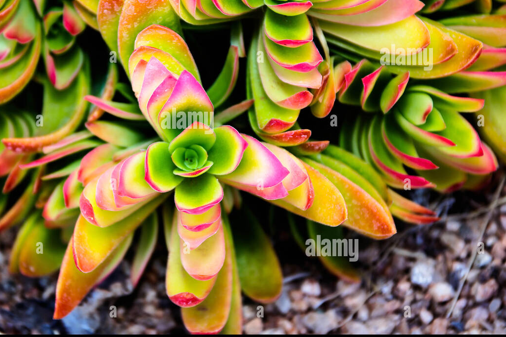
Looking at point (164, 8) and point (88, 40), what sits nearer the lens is point (164, 8).
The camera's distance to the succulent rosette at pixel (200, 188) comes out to 308 mm.
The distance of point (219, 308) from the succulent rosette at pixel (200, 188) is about 60 mm.
